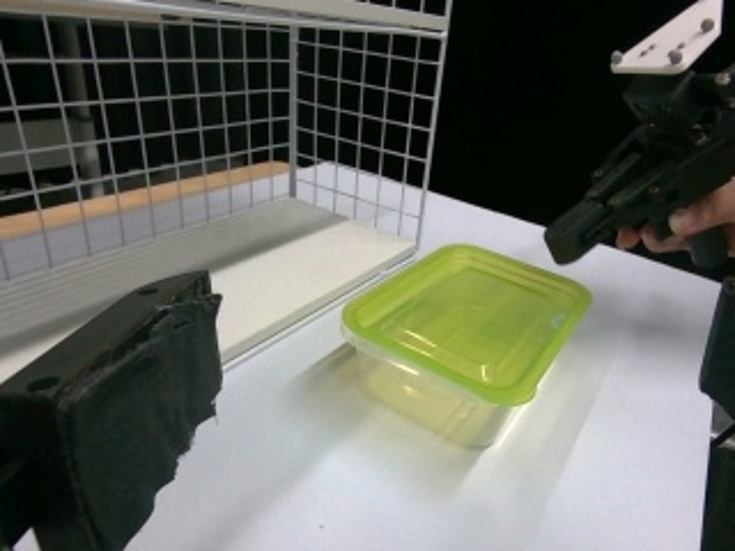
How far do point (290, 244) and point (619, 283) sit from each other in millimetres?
304

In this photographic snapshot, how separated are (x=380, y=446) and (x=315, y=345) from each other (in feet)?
0.308

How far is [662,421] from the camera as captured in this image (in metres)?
0.288

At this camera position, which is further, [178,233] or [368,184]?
[368,184]

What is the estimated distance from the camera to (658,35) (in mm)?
276

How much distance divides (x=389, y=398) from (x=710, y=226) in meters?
0.237

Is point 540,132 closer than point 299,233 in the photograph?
No

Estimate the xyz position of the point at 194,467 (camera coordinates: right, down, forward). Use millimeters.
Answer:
(-80, 90, 240)

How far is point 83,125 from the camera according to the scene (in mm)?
487

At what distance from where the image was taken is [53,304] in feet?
1.061

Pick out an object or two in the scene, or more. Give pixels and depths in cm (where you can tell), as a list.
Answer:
- white wire basket [364,113]
- yellow-green lidded plastic box [467,315]: 33.8 cm

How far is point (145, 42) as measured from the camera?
0.492 meters

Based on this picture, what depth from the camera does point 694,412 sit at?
297 mm

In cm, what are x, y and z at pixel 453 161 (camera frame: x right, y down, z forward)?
(14.2, -18.5, 80.5)

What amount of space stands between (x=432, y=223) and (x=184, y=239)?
24.9 cm

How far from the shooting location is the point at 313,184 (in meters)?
0.587

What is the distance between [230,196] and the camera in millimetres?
526

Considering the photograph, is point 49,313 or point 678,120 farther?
point 49,313
